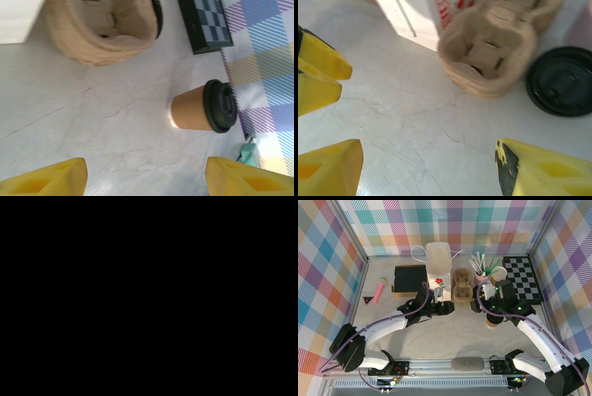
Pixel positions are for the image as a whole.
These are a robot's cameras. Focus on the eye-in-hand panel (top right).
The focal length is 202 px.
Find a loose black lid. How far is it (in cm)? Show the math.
Position in the image: (561, 80)
Edge pixels: (558, 47), (558, 115)
Span in the image = 115 − 47 = 68 px
Physical span ≈ 8.7 cm
Depth = focal length × physical span ÷ span in the image = 202 × 8.7 ÷ 68 = 25.8 cm
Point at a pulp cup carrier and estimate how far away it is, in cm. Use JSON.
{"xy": [504, 37], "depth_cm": 26.8}
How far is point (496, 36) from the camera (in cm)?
27.7
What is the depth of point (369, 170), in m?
0.307
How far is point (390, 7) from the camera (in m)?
0.300
